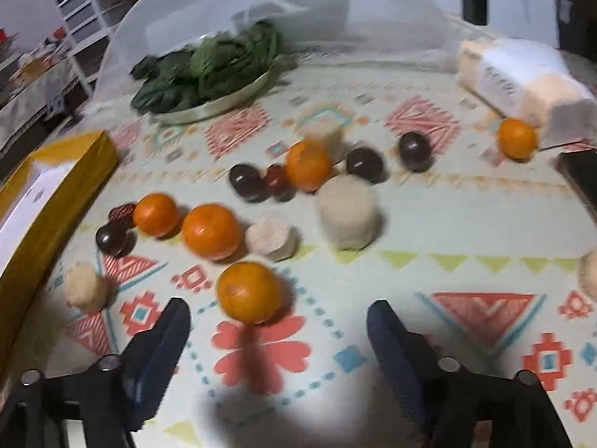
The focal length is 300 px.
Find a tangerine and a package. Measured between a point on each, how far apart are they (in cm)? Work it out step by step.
Tangerine: at (210, 227), depth ≈ 17.0 cm
Package: at (499, 80), depth ≈ 19.8 cm
Offset in the image plane ≈ 28.2 cm
Depth offset = 19.8 − 17.0 = 2.8 cm
Total distance = √(offset in the image plane² + depth offset²) = √(28.2² + 2.8²) = 28.3 cm
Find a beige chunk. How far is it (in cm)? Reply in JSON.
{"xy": [86, 291], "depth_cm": 17.2}
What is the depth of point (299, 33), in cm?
33.5
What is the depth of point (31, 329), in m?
0.186
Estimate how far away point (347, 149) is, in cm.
23.4
